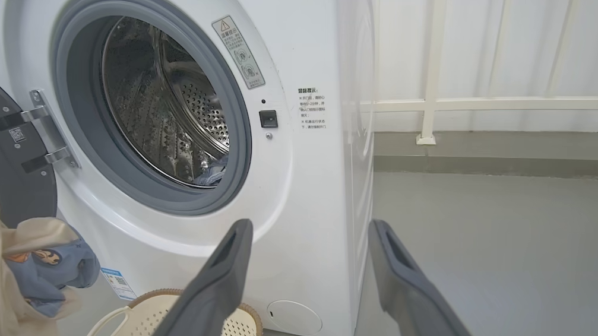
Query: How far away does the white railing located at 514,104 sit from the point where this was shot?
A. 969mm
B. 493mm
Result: A
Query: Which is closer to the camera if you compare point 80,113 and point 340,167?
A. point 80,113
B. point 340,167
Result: B
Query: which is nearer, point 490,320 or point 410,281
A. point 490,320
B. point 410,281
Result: B
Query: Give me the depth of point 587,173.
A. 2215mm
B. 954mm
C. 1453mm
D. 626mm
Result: B
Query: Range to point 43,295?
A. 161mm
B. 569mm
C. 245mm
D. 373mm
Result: C
